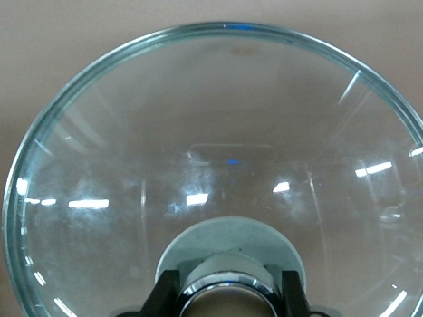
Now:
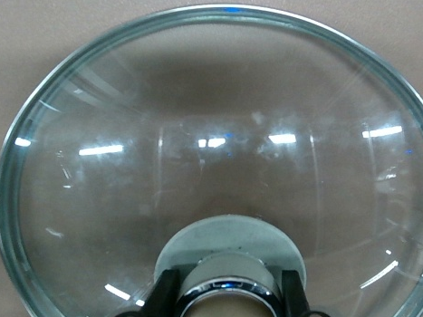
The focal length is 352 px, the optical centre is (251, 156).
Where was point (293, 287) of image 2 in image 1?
on the gripper
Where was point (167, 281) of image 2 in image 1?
on the gripper
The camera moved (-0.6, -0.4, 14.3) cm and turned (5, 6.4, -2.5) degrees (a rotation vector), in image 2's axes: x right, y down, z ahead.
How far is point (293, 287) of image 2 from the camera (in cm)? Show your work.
Match in image 1: it moves with the camera, so can't triangulate
Depth by eye ≈ 14.0 cm
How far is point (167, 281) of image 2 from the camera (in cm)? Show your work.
Match in image 1: it moves with the camera, so can't triangulate
Depth by eye ≈ 14.7 cm
